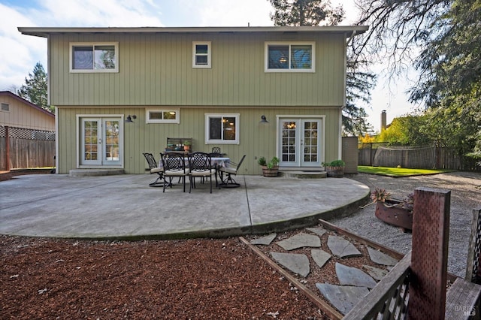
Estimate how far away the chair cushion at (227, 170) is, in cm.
492.6
